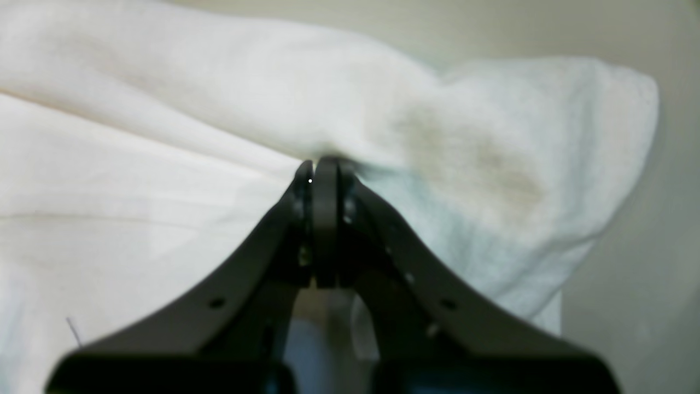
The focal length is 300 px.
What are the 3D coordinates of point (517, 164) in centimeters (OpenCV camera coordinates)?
(6.7, -1.3, 12.1)

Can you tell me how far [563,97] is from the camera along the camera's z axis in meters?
0.127

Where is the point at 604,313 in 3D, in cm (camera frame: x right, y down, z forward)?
(12.6, 5.8, 14.7)

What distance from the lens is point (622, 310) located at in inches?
5.83

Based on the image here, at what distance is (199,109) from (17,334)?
119 millimetres

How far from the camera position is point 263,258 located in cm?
7.1

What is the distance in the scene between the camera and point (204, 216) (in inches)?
5.09

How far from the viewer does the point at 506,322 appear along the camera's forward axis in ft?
0.177

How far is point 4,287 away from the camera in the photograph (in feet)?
0.393

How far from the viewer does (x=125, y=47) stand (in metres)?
0.127

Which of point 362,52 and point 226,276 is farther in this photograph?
point 362,52

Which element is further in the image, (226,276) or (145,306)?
(145,306)

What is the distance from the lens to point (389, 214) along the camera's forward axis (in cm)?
9.0

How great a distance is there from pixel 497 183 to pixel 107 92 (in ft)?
0.554

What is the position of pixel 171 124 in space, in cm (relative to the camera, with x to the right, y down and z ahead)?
(-7.7, -3.2, 12.9)

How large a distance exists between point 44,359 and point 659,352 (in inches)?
11.27

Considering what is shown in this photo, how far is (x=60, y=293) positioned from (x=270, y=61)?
132 millimetres

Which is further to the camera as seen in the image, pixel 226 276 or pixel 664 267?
pixel 664 267

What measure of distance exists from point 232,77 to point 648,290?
227 mm

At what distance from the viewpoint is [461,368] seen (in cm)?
3.8

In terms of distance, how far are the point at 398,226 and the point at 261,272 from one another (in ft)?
0.128
